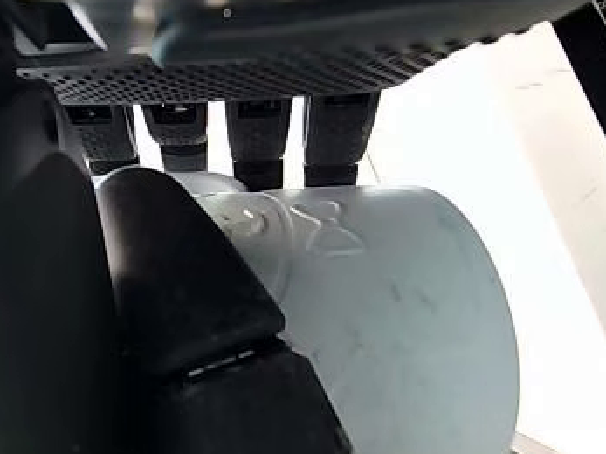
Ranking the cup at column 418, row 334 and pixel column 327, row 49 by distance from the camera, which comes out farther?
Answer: the cup at column 418, row 334
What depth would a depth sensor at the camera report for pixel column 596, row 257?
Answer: roughly 29.9 cm
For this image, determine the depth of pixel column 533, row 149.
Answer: roughly 32.4 cm
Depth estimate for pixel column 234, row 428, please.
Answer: roughly 5.6 cm
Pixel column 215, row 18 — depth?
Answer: roughly 5.4 cm
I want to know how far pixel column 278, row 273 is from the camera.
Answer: roughly 8.7 cm
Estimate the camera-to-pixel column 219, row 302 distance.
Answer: roughly 6.3 cm
